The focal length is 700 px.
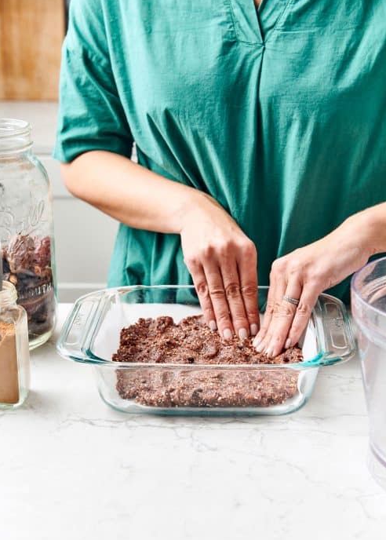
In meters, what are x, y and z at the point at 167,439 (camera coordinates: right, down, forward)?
(-0.03, 0.20, 0.81)

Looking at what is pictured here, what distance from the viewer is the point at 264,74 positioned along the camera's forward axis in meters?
1.06

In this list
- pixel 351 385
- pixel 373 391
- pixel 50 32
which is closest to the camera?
pixel 373 391

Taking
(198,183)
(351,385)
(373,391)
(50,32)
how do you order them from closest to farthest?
(373,391) < (351,385) < (198,183) < (50,32)

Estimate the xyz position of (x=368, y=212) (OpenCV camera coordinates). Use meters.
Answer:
(0.25, -0.08, 1.00)

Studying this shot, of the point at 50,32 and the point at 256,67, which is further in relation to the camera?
the point at 50,32

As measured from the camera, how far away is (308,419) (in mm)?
848

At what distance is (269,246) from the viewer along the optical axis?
1204mm

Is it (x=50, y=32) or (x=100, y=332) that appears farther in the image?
(x=50, y=32)

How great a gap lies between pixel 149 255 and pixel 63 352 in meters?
0.44

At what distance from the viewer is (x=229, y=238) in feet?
3.22

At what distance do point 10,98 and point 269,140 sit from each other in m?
1.58

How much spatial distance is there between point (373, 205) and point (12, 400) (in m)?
0.64

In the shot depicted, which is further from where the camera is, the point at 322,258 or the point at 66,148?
the point at 66,148

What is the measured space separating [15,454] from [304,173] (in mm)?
607

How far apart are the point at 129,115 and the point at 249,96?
21 cm

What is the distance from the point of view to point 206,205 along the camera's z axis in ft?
3.50

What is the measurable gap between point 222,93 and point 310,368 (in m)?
0.48

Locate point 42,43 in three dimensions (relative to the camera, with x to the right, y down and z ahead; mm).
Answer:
(-502, -756, 2342)

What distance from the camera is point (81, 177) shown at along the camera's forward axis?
3.95ft

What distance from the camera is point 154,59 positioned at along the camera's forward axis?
1.10 meters

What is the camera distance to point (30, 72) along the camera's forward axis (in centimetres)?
239

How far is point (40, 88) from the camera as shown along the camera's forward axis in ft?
7.95
